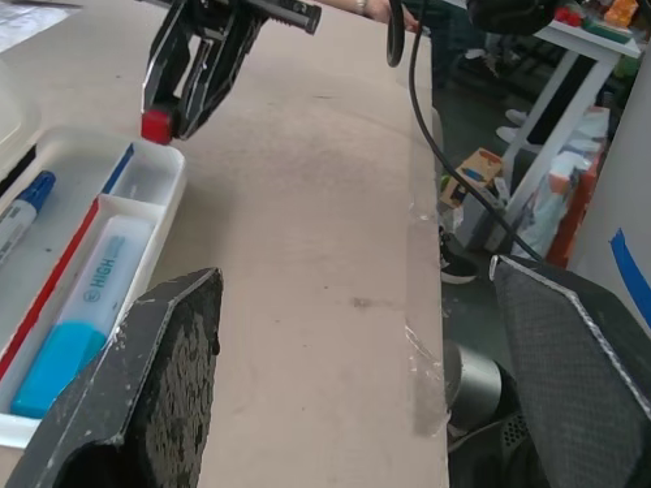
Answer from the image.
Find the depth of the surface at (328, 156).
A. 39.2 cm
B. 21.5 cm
A
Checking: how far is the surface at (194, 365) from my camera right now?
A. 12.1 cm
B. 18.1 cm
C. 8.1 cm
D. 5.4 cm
C
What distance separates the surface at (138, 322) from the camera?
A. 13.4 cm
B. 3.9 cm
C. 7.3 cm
C
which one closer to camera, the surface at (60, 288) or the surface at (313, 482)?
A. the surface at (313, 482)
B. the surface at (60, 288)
A
